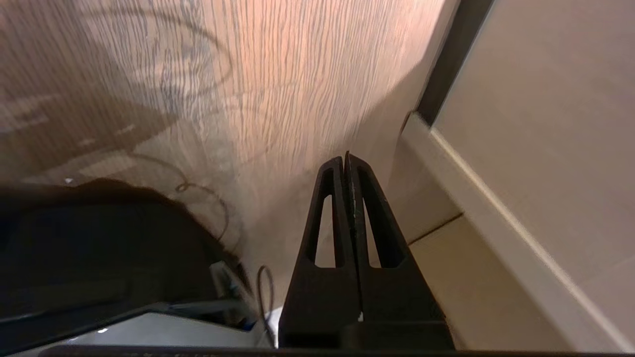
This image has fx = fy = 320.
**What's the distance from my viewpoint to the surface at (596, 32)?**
12.9 inches

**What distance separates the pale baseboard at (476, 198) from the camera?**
20.5 inches

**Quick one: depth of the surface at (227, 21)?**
14.3 inches

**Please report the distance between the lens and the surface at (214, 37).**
14.5 inches

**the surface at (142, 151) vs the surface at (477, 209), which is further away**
The surface at (477, 209)

